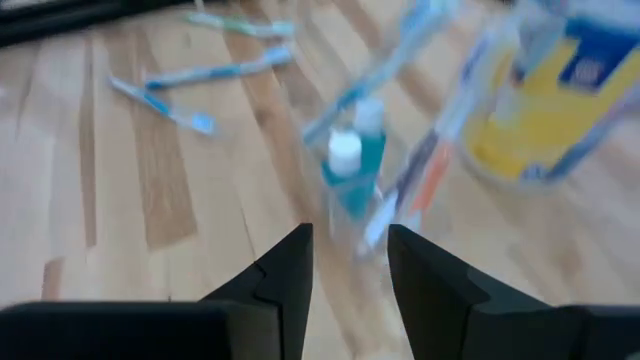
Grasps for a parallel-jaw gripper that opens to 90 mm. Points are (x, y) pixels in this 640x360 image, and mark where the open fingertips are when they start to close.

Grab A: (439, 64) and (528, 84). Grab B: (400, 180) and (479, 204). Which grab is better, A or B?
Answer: A

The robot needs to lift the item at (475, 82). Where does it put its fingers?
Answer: [[429, 67], [534, 112]]

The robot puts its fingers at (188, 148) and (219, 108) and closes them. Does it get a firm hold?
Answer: Yes

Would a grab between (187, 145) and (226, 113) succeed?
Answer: Yes

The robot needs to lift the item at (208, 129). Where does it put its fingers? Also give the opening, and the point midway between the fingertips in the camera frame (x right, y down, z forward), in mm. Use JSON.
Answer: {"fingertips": [[190, 138], [213, 115]], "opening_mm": 38, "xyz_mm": [-131, -62, 362]}

